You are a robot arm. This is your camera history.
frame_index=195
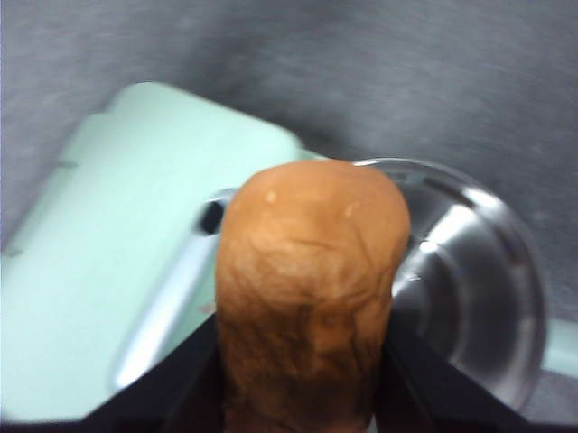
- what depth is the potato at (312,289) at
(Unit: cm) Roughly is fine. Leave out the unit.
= 7
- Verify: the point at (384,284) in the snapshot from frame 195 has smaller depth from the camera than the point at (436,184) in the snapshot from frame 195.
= yes
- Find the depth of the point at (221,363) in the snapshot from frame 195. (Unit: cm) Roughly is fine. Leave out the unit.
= 9
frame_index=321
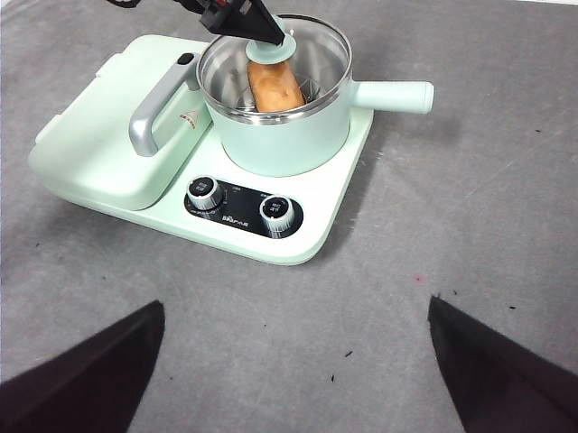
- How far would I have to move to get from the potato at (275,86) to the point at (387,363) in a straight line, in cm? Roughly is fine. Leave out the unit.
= 29
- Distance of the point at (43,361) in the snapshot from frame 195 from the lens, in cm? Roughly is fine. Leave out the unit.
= 27
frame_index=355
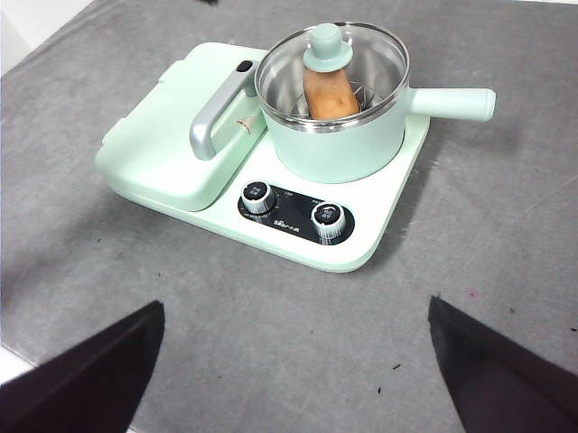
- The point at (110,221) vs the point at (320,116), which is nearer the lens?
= point at (320,116)
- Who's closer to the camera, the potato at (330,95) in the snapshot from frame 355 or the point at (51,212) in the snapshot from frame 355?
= potato at (330,95) in the snapshot from frame 355
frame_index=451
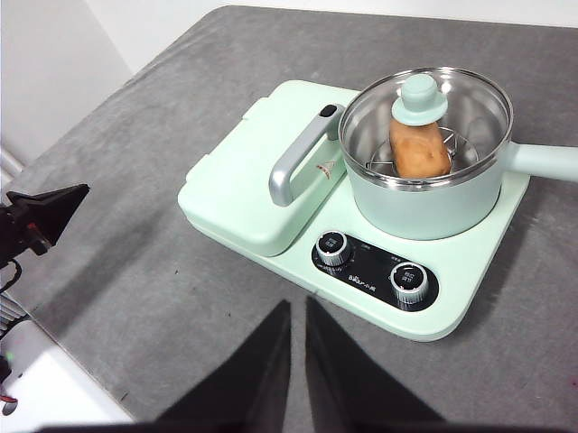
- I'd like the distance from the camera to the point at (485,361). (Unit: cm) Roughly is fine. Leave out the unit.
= 38
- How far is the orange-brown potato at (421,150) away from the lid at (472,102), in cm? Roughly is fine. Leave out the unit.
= 8
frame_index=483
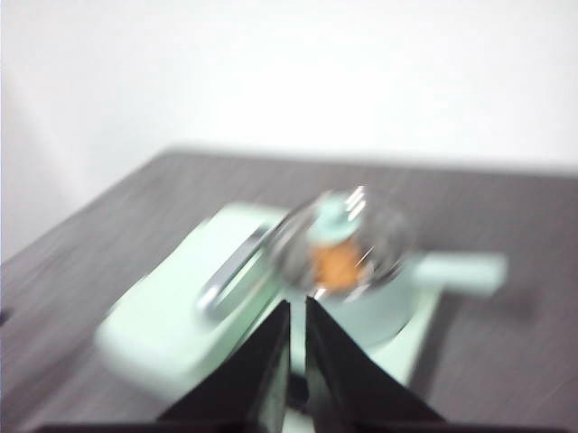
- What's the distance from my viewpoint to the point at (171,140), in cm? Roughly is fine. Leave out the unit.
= 113
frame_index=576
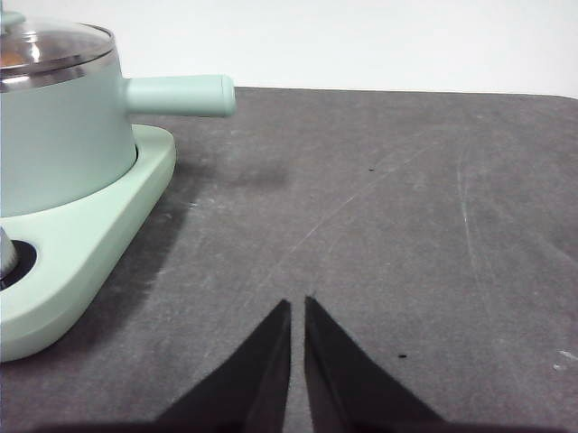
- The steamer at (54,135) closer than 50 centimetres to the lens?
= yes
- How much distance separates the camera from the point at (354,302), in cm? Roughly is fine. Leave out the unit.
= 29
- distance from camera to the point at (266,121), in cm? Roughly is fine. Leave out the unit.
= 57
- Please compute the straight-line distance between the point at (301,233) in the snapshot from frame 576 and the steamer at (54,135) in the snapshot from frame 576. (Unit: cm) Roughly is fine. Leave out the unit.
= 19
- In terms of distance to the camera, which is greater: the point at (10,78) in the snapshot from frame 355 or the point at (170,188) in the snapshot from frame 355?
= point at (10,78) in the snapshot from frame 355
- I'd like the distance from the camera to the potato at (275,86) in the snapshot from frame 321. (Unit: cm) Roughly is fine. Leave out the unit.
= 41
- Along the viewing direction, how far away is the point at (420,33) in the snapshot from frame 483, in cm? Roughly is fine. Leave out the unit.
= 67
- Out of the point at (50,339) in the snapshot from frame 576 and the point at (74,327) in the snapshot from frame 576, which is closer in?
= point at (50,339) in the snapshot from frame 576
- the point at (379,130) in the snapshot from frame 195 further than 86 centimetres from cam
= no
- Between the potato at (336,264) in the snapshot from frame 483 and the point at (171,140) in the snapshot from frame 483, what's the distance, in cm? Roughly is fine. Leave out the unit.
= 85
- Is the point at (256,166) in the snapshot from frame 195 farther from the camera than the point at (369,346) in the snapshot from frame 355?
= no
